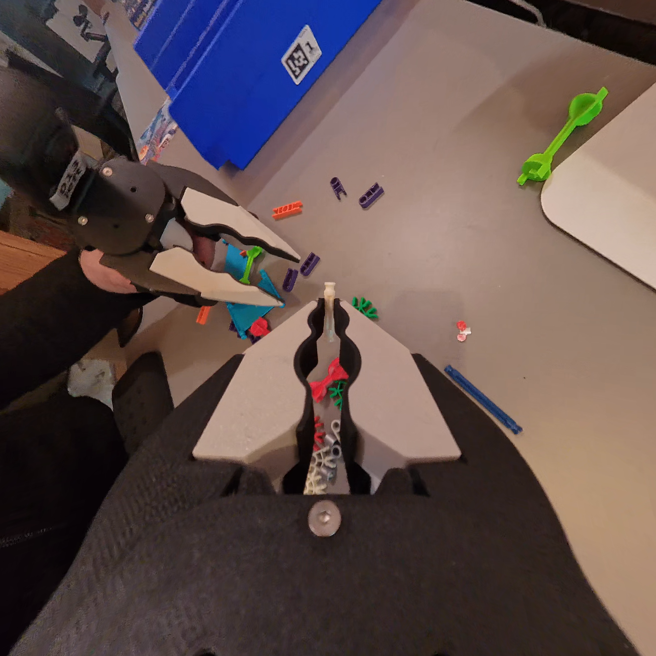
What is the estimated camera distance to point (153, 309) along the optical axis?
0.41 meters

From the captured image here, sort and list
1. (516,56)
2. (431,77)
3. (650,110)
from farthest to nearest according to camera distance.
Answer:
(431,77) > (516,56) > (650,110)

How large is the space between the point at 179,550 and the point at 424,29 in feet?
1.33

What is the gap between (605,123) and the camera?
17.9cm

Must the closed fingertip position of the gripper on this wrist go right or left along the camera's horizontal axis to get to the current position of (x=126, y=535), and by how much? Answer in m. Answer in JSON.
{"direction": "left", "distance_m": 0.037}

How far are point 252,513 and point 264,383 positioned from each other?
0.122 feet

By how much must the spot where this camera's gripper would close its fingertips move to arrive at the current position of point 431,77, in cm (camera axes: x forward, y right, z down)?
(9.7, 9.3, -21.2)

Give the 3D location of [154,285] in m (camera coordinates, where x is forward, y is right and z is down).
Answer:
(0.207, -0.131, -0.032)

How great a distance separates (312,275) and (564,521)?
0.815ft

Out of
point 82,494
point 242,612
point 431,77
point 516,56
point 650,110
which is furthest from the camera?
point 82,494

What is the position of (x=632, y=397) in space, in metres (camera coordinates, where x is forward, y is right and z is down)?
(0.148, 0.164, 0.037)

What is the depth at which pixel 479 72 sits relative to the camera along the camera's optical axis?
22.8 centimetres

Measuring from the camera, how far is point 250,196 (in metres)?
0.35

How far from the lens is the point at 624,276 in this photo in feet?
0.52

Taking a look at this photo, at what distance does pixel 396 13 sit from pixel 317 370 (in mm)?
374

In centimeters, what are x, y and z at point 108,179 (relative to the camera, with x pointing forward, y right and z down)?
(20.1, -16.0, -10.8)

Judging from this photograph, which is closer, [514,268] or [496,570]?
[496,570]

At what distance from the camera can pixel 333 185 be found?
0.28 metres

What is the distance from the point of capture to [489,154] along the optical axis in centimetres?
21.1

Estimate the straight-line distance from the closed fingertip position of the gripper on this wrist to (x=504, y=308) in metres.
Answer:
0.12

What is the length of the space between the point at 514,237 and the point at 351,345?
0.17 meters

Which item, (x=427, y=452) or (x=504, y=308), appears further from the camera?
(x=504, y=308)

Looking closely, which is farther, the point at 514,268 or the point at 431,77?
the point at 431,77

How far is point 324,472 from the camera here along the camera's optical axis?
21.8 centimetres

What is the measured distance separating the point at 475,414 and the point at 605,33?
305 millimetres

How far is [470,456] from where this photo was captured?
0.06m

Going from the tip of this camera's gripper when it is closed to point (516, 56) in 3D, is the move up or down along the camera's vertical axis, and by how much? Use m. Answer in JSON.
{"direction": "up", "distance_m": 0.197}
